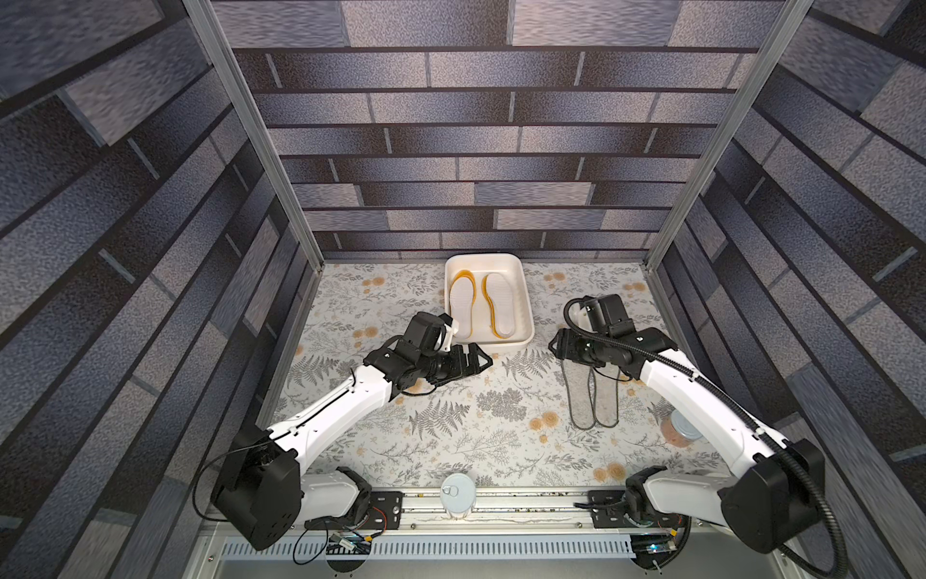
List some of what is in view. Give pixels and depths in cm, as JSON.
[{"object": "aluminium front rail", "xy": [531, 508], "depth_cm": 77.4}]
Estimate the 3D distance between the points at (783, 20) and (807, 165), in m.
0.307
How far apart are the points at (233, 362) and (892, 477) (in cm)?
127.5
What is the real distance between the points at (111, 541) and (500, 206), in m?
1.095
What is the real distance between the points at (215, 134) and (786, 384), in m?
1.348
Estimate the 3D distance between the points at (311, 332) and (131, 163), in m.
0.586
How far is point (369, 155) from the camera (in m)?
0.971
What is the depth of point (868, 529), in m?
0.595
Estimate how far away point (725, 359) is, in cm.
92.1
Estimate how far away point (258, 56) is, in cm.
78.4
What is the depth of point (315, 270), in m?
1.270
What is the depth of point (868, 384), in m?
0.590
